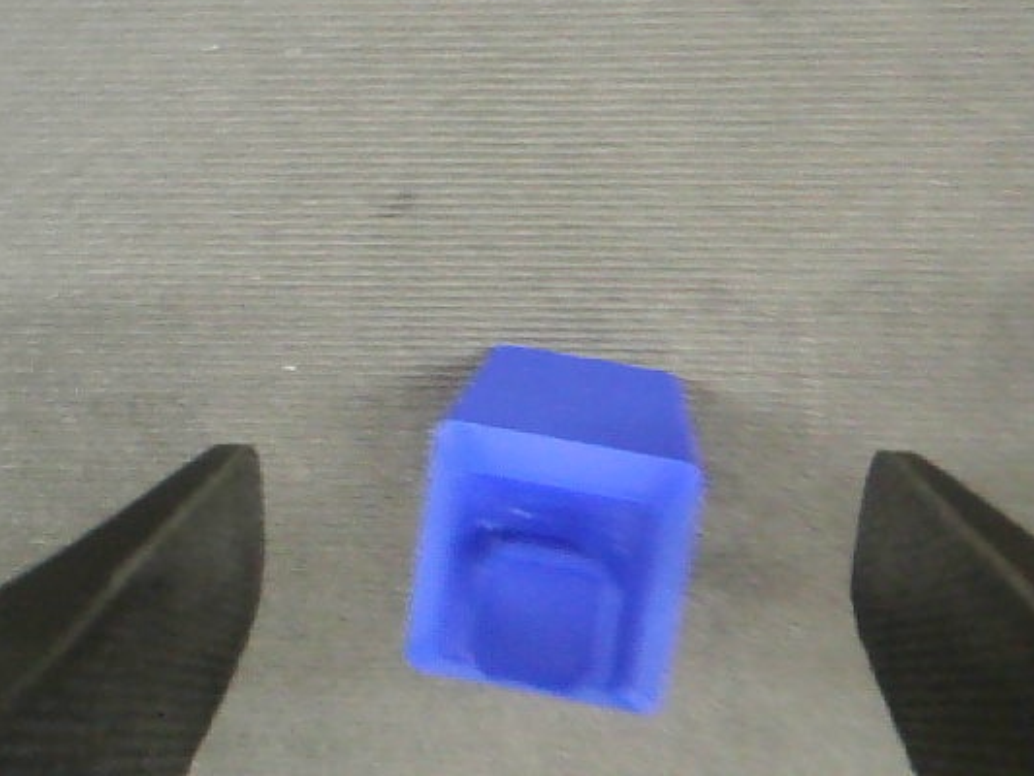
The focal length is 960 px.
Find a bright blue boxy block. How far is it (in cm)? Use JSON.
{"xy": [563, 484], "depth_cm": 15.7}
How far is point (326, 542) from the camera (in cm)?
24.3
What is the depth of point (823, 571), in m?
0.23
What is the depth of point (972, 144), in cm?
21.9
